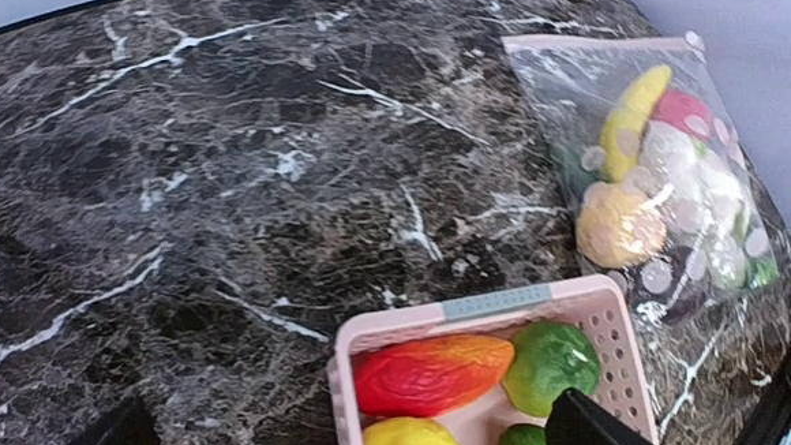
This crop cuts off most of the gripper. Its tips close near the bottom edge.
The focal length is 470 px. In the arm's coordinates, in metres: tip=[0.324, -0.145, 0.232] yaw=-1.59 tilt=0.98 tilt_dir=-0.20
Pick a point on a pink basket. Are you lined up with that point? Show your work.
Pink basket: at (589, 302)
Going straight down, the gripper lands at: (270, 428)
Error right in the picture ~ 0.219 m
Error up in the picture ~ 0.073 m
Picture right, in the arm's axes = (cos(yaw), sin(yaw)) = (cos(-1.59), sin(-1.59)) = (-0.019, -1.000)
Picture up, in the arm's axes = (-sin(yaw), cos(yaw)) = (1.000, -0.019)
Move = error right * picture right + error up * picture up = 0.219 * (-0.019, -1.000) + 0.073 * (1.000, -0.019) = (0.069, -0.220) m
Target = tip + move = (0.324, -0.145) + (0.069, -0.220) = (0.393, -0.365) m
Length of the move = sqrt(0.069**2 + (-0.220)**2) = 0.231 m
Lined up (within 0.02 m)? 0.231 >= 0.02, so no
